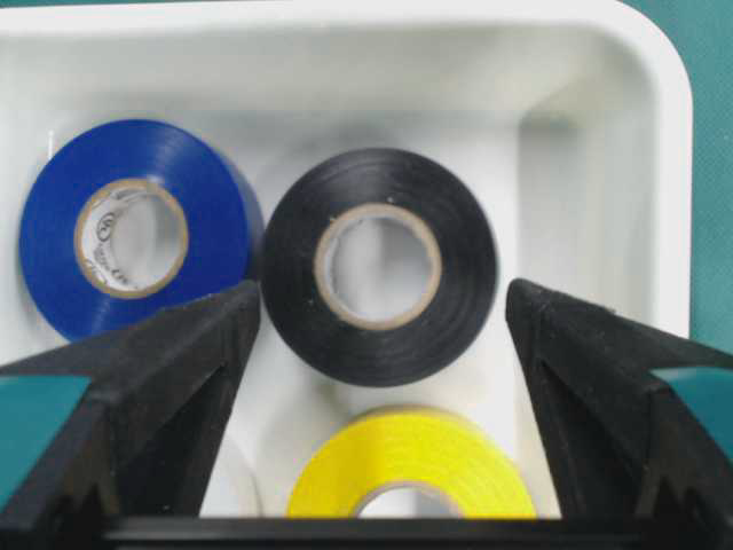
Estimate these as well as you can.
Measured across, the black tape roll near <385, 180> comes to 2.6 inches.
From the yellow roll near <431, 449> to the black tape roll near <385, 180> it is 3.1 inches.
